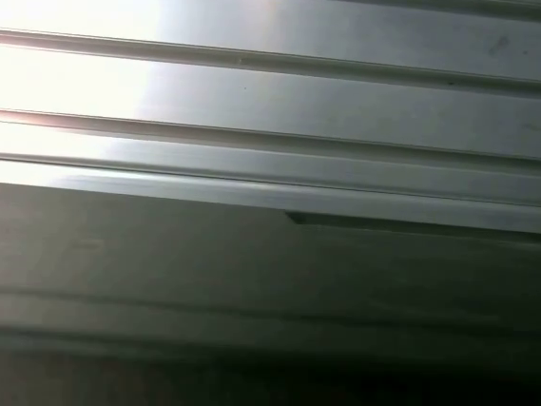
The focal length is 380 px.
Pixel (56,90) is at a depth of 19.3 centimeters.
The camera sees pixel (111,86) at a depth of 19.4 centimeters.
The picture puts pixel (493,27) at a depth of 19.4 centimeters.
